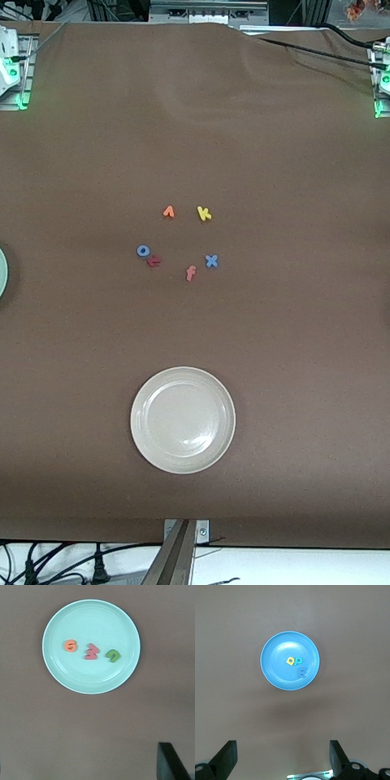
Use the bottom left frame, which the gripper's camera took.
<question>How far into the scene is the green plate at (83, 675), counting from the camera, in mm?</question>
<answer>Maybe 585 millimetres.</answer>
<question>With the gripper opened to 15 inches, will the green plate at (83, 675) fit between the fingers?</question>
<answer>yes</answer>
